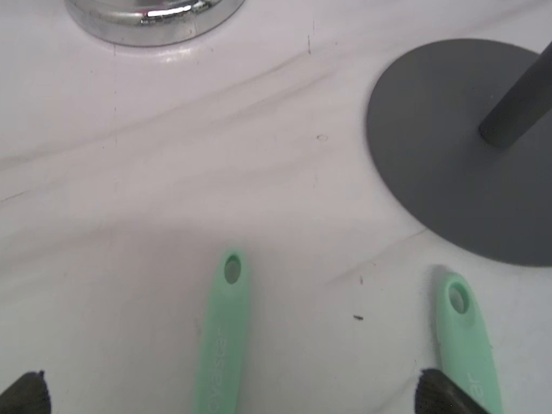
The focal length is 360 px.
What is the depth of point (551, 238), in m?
0.171
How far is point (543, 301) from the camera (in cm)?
16.2
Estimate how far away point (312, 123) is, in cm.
20.8
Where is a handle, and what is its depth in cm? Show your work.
Position in the image: (216, 386)
Edges: (197, 374), (239, 380)
Apparent size = sqrt((239 - 197)^2 + (380 - 374)^2) = 42 px
Actual size: about 1.8 cm
Distance = focal length * actual size / apparent size = 360 * 1.8 / 42 = 15.4 cm
